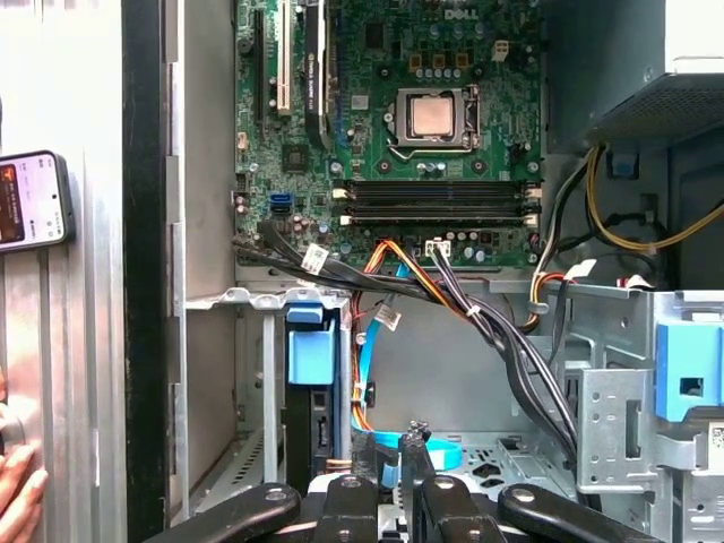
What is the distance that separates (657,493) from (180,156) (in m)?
0.281

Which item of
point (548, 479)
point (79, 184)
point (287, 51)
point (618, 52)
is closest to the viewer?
point (618, 52)

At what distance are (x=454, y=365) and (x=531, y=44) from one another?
0.267m

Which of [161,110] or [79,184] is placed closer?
[161,110]

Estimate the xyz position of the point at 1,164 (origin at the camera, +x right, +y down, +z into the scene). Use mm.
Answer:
(-301, -93, 369)

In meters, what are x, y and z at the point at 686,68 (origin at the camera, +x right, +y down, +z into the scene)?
(0.156, -0.100, 0.213)

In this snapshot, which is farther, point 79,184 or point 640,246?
point 79,184

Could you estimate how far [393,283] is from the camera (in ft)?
0.993

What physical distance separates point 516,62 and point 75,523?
54.0cm

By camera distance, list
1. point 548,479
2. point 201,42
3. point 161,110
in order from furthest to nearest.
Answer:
point 548,479 → point 201,42 → point 161,110

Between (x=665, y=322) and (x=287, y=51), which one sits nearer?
(x=665, y=322)

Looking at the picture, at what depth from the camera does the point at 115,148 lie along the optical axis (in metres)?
0.378

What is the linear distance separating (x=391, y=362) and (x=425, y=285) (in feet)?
0.328

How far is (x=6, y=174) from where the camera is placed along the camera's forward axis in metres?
0.369

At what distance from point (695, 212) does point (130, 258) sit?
1.248 feet

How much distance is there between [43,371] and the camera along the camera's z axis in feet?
1.260

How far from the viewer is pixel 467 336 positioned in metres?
0.377

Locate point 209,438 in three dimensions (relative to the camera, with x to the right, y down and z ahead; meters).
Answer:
(-0.102, 0.109, 0.299)

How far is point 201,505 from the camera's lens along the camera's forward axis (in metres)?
0.242

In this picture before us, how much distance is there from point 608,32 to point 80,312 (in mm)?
444

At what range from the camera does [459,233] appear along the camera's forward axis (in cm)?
34.7

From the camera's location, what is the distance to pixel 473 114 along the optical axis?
1.160 feet

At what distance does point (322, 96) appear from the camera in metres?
0.288
